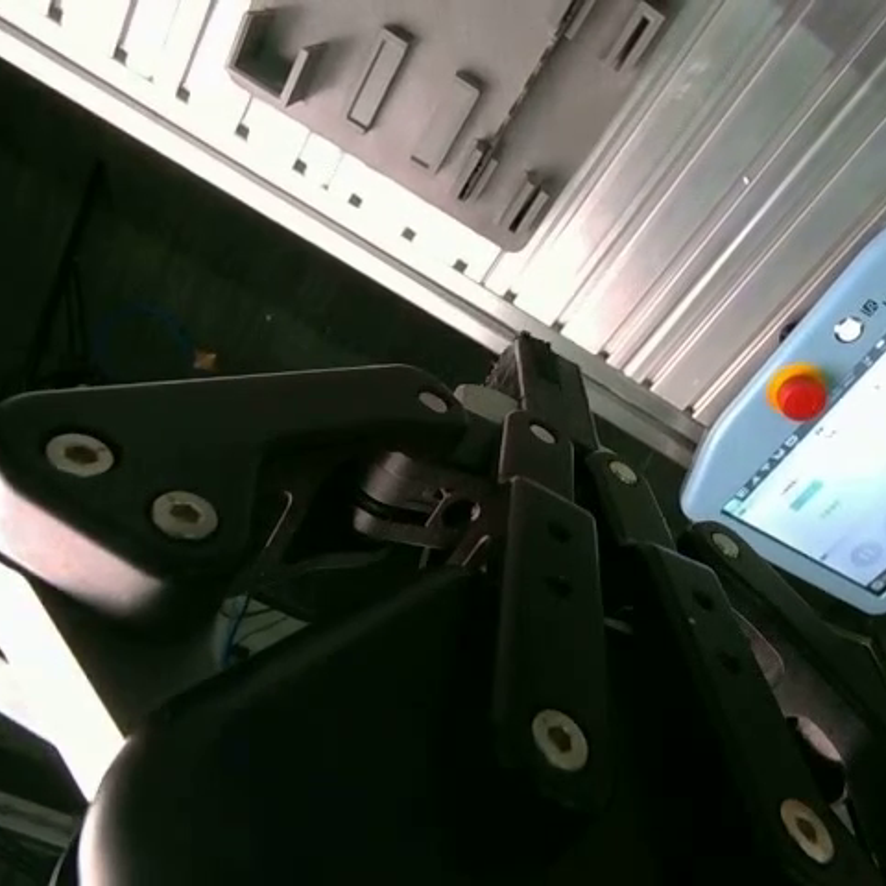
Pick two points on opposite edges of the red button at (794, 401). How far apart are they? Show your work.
Real span ≈ 3.0 cm
Edge pixels: (779, 409), (823, 387)
Apparent span = √((823 − 779)² + (409 − 387)²) = 49 px
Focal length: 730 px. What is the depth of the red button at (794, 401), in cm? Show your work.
Distance from the camera = focal length × real span / apparent span = 730 × 3.0 / 49 = 44.7 cm
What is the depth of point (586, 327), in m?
0.51
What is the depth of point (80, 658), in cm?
6.9
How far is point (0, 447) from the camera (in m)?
0.07
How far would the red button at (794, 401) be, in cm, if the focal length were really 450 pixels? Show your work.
Distance from the camera = focal length × real span / apparent span = 450 × 3.0 / 49 = 27.6 cm
